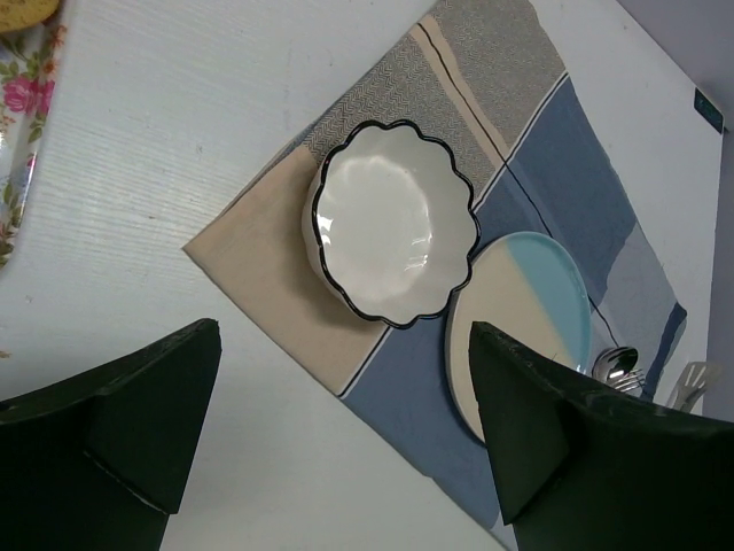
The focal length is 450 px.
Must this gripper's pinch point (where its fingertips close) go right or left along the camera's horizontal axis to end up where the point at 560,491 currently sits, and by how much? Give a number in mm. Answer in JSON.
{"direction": "right", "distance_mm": 42}

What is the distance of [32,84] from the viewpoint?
0.740ft

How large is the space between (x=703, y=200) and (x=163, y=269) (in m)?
0.77

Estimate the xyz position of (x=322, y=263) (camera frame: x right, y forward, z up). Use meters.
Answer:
(-0.021, 0.272, 0.010)

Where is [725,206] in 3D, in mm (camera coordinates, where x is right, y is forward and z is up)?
(601, 729, 121)

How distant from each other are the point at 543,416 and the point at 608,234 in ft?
1.67

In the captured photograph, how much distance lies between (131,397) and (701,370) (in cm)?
78.5

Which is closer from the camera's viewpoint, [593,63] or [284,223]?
[284,223]

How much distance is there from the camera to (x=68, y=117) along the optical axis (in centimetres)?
23.8

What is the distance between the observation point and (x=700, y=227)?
0.67m

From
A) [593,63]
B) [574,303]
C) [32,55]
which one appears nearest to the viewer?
[32,55]

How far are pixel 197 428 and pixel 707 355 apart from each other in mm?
826

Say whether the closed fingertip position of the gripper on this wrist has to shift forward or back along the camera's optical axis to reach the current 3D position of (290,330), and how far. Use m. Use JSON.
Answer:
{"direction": "forward", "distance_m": 0.155}

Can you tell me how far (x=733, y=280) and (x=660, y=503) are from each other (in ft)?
2.83

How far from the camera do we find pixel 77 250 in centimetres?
24.0

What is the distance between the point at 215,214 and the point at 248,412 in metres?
0.13

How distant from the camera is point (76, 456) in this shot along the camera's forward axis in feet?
0.25

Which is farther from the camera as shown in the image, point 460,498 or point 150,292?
point 460,498

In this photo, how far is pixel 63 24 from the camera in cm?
22.6

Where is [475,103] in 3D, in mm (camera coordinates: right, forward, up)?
(104, 400, 157)

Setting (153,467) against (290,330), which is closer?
(153,467)

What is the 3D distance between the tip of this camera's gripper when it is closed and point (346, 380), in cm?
18.8

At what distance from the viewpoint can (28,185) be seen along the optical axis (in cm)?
22.2

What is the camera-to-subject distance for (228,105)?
11.18 inches

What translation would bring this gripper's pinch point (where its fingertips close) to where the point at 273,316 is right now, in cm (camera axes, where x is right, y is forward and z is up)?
(-5.1, 14.9, -0.7)

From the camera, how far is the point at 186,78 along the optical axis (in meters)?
0.27

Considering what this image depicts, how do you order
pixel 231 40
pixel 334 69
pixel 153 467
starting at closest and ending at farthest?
pixel 153 467 < pixel 231 40 < pixel 334 69
